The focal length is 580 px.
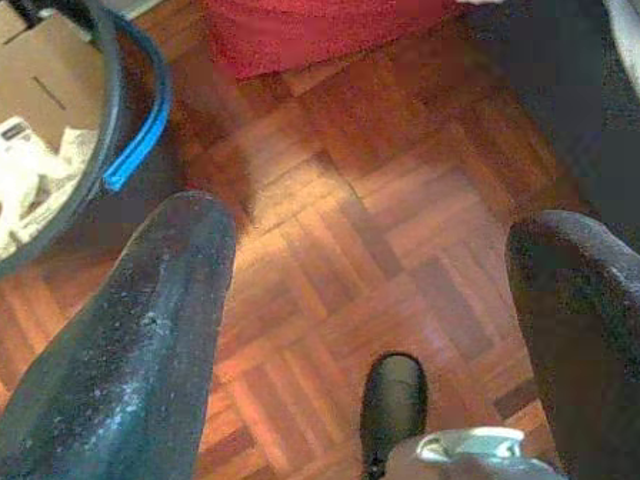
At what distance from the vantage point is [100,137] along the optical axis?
0.440 metres

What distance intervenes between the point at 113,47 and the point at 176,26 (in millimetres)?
269

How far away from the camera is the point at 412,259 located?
66.7 centimetres

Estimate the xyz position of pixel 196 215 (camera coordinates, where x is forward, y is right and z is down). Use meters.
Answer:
(0.090, -0.019, -0.004)

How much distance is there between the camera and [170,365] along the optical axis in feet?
0.217

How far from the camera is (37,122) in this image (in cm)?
53.3

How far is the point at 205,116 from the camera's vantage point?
69.7 cm

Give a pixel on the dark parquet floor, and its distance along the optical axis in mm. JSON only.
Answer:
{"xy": [340, 229], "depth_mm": 676}

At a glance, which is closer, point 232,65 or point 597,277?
point 597,277

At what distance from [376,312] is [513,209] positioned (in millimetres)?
199

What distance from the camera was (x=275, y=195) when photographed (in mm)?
685

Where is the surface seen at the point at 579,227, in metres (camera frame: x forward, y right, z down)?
(0.084, 0.038, -0.002)

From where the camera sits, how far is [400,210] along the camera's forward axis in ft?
2.204

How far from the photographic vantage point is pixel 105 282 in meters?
0.072

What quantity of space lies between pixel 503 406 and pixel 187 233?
635 millimetres

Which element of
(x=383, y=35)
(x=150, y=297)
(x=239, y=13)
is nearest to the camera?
(x=150, y=297)

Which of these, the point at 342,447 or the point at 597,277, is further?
the point at 342,447
